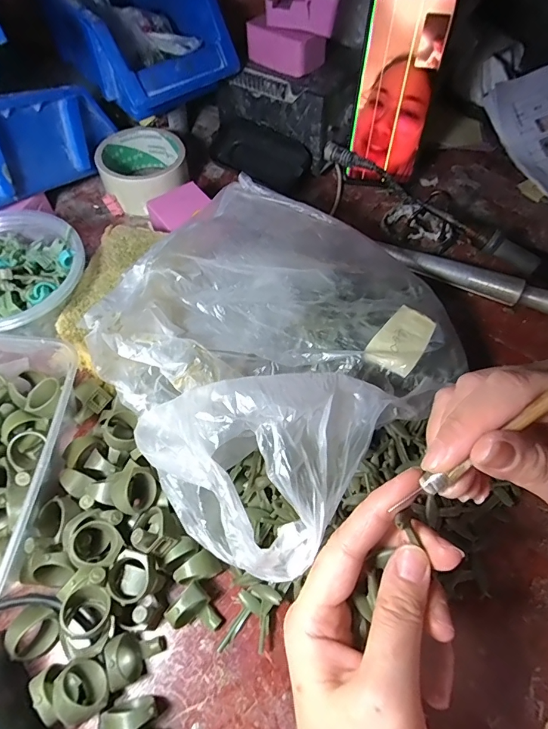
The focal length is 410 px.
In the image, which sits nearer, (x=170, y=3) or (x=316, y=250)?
(x=316, y=250)

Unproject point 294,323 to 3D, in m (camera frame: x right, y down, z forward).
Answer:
(0.014, -0.028, 0.284)

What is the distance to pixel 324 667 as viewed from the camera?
0.169 metres

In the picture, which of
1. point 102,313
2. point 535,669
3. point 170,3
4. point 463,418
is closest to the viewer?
point 463,418

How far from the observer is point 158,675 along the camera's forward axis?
0.234 m

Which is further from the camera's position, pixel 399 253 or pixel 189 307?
pixel 399 253

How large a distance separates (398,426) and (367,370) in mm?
45

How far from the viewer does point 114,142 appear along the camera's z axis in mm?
423

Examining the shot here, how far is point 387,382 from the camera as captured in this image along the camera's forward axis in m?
0.274

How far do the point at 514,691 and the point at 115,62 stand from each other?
1.748 feet

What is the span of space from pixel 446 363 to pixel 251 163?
1.046ft

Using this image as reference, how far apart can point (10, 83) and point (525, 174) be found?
615mm

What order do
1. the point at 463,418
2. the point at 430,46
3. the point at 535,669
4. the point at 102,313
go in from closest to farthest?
the point at 463,418 → the point at 102,313 → the point at 535,669 → the point at 430,46

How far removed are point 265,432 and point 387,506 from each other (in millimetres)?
67

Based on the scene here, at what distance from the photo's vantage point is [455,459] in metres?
0.171

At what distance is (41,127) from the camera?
368 mm

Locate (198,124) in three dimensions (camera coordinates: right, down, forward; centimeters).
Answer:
(-9.4, -29.7, 50.8)

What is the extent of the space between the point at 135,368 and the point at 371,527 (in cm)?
15.7

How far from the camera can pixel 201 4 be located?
378mm

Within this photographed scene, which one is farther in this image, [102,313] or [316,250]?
[316,250]

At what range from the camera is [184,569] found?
0.794 feet

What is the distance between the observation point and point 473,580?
0.260m

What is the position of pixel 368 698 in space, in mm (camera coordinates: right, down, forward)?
(35, 123, 150)
